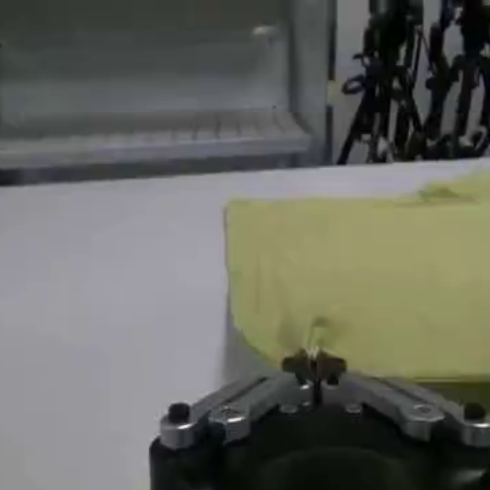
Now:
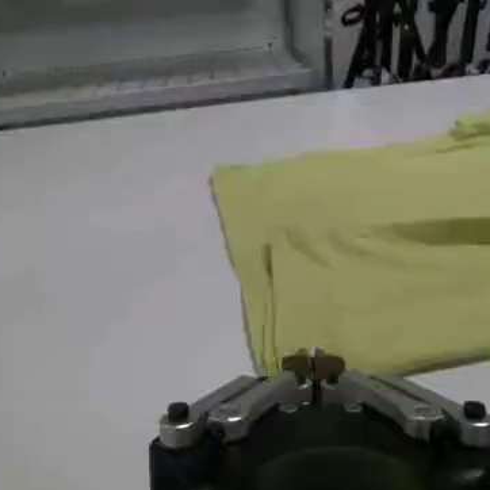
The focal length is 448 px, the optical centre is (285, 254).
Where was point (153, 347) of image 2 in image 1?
[141, 439]
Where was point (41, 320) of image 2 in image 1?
[33, 401]
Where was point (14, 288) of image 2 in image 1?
[8, 364]
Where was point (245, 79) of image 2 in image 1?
[248, 140]
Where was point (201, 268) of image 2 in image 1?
[193, 353]
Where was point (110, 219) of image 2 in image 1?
[108, 292]
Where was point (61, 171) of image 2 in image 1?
[64, 234]
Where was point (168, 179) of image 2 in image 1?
[167, 251]
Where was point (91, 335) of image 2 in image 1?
[81, 421]
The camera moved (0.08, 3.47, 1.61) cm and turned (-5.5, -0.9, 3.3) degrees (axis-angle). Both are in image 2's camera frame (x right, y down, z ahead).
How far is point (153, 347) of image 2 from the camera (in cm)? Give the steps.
In image 1: (141, 439)
Lens distortion: small
With the camera's turn undone = (141, 439) rotated by (5.5, 0.9, -3.3) degrees = (163, 397)
Disparity in y = 397 - 347 = 50 px
Pixels from centre = 397 - 254 = 143 px
Depth = (focal length × move down - pixels from centre × move ahead) / disparity = (448 × 3.47 - 143 × 1.61) / 50 = (1554.56 - 230.23) / 50 = 1324.33 / 50 = 26.5 cm
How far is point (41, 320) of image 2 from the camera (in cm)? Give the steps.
In image 1: (33, 401)
Lens distortion: small
With the camera's turn undone = (33, 401) rotated by (5.5, 0.9, -3.3) degrees = (56, 367)
Disparity in y = 367 - 320 = 47 px
Pixels from centre = 367 - 254 = 113 px
Depth = (focal length × move down - pixels from centre × move ahead) / disparity = (448 × 3.47 - 113 × 1.61) / 47 = (1554.56 - 181.93) / 47 = 1372.63 / 47 = 29.2 cm
